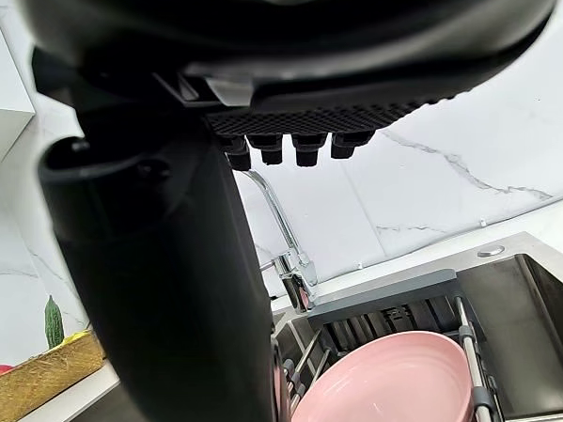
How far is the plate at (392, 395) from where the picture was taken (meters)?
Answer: 0.255
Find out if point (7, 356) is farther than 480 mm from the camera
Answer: Yes
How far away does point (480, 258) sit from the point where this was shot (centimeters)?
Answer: 33.2
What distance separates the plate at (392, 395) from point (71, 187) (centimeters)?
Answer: 30.2
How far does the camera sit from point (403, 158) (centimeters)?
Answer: 47.4
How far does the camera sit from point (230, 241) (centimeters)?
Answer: 6.1
